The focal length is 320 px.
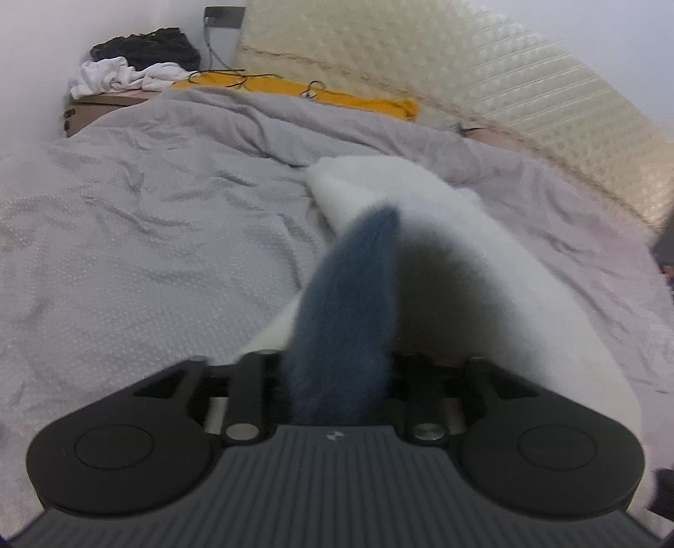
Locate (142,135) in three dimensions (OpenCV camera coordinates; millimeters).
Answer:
(-286, -191, 368)

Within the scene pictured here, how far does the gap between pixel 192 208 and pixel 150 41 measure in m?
0.883

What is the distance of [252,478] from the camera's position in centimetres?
4.6

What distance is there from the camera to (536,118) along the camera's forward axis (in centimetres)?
71.6

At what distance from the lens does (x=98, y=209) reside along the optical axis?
24.7 cm

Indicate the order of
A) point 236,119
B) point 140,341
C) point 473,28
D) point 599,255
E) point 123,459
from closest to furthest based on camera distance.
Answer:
point 123,459
point 140,341
point 236,119
point 599,255
point 473,28

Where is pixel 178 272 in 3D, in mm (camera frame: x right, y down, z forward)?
(-126, 5, 227)

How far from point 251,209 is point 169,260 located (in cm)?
10.7

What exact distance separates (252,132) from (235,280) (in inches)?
12.78

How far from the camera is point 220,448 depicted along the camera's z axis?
0.055m

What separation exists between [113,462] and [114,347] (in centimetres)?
15.7

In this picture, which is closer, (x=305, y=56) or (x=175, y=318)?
(x=175, y=318)

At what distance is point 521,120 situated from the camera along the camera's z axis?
73.3 centimetres

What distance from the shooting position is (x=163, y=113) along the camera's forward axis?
16.82 inches

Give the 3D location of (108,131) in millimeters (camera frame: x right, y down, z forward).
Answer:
(-355, -208, 357)

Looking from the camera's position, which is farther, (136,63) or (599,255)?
(136,63)

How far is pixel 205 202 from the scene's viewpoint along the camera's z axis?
11.87 inches

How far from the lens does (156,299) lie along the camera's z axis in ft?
0.663

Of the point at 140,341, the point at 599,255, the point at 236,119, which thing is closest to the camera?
the point at 140,341

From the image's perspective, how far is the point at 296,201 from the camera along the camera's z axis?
34.5 centimetres

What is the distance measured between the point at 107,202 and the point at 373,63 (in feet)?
2.499

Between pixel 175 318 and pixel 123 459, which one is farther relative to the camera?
pixel 175 318

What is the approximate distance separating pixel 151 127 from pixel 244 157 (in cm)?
17.6
